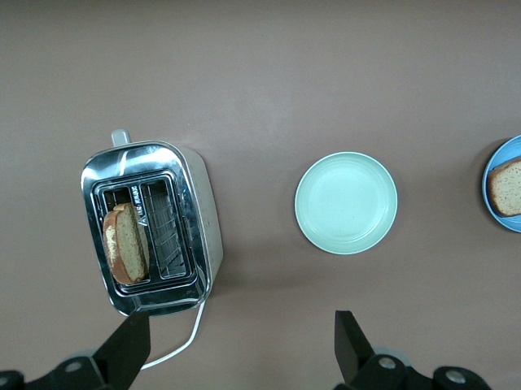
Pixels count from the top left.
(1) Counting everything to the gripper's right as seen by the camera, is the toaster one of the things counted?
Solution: no
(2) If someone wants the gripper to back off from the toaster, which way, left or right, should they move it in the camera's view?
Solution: right
